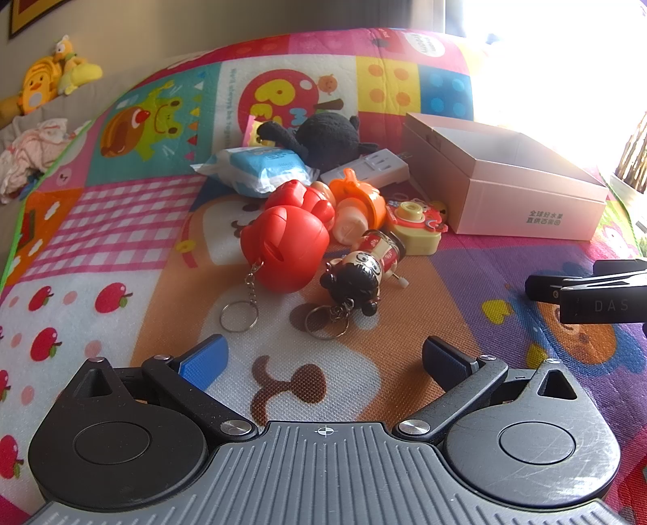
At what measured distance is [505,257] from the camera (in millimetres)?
219

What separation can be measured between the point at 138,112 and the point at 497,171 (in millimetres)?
461

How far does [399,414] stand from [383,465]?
0.274ft

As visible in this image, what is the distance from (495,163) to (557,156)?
0.199 metres

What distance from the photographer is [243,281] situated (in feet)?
0.640

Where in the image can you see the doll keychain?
(356, 278)

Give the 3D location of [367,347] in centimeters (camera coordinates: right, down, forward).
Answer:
(2.3, 4.3, 15.4)

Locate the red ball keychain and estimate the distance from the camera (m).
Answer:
[283,248], 0.161 m

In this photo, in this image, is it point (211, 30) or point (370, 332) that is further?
point (211, 30)

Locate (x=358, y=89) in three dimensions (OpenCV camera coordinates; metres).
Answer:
(0.048, -0.253, 0.377)

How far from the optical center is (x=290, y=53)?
365mm

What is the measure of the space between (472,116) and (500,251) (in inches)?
12.15

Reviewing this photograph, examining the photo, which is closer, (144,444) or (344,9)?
(144,444)

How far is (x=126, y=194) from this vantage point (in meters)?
0.316

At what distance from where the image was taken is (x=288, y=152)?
0.892 ft

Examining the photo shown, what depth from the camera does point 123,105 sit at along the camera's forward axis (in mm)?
347

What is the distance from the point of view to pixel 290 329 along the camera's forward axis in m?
0.165

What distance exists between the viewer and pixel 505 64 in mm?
401

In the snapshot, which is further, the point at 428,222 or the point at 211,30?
the point at 211,30
